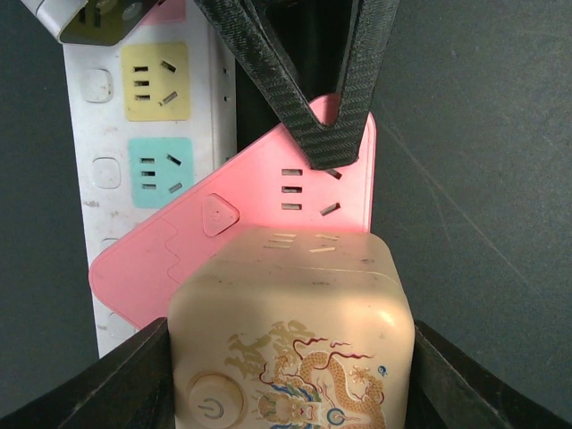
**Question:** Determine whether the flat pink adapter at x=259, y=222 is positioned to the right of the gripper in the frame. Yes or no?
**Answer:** No.

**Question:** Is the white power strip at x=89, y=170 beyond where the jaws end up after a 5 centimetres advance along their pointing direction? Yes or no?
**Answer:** Yes.

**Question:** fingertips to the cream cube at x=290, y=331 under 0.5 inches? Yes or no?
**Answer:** No.

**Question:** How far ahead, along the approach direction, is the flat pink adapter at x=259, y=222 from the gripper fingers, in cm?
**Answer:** 4.5 centimetres.

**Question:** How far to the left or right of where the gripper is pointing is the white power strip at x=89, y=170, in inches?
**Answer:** 4.0 inches left.

